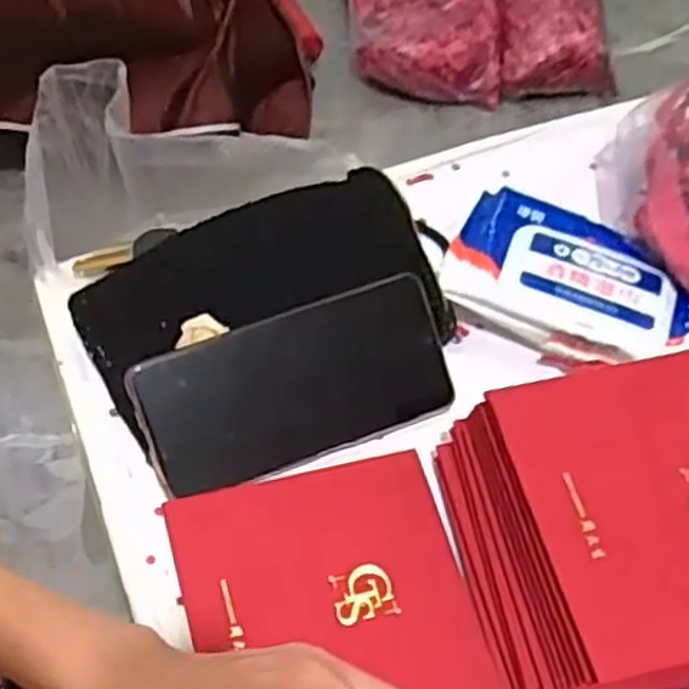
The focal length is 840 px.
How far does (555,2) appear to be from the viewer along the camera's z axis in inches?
65.64

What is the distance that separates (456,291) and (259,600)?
0.671 ft

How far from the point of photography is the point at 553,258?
1.678 feet

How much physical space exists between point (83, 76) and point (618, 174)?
375mm

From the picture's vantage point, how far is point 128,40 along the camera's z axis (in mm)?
1433

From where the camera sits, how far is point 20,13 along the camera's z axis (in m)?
1.359

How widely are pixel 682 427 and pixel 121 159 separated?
0.414 meters

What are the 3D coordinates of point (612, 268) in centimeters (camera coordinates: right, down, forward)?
(14.8, -3.8, 51.3)

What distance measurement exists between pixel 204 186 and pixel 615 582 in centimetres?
39.8

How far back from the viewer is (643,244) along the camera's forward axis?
0.529m

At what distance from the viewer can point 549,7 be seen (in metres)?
1.664

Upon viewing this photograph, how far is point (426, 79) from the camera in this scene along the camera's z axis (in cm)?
164.2

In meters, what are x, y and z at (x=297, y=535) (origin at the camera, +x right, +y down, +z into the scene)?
(-0.025, 0.097, 0.415)

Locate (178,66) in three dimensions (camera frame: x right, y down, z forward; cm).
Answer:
(-27.5, -43.2, 141.3)

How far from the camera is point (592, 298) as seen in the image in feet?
1.641

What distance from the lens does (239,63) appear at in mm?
1584
